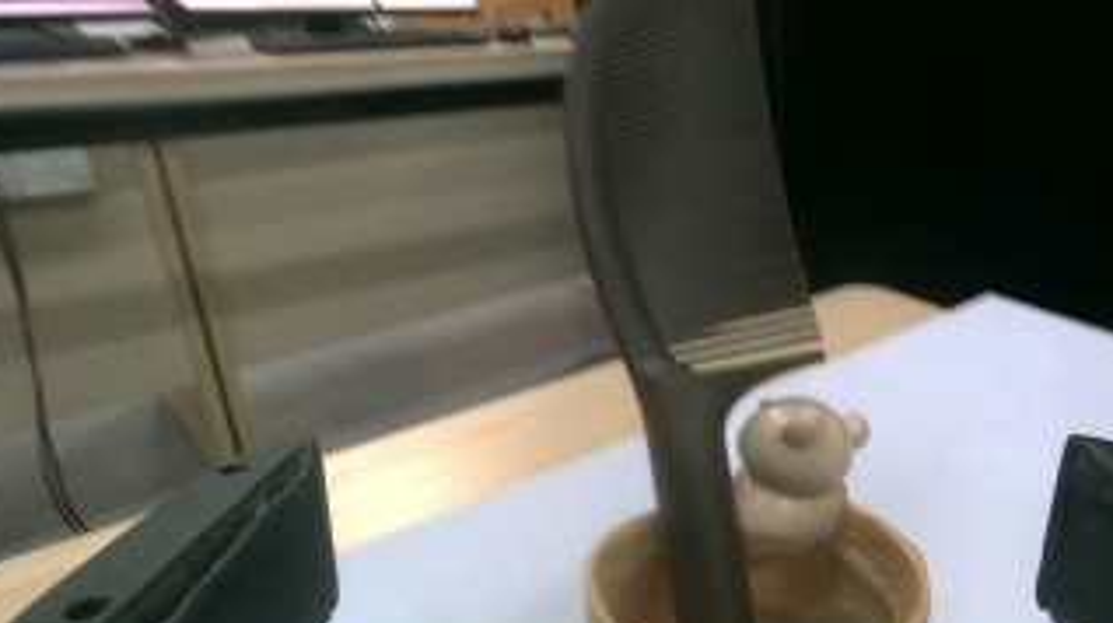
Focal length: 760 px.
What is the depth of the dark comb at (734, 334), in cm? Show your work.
True span ≈ 4.5 cm
Endpoints: (626, 356), (814, 318)
Span in the image = √((814 - 626)² + (356 - 318)²) = 192 px
Depth = focal length × true span / span in the image = 760 × 4.5 / 192 = 17.8 cm
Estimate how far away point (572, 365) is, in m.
1.881
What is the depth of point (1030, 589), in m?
0.271
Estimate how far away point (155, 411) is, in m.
1.630
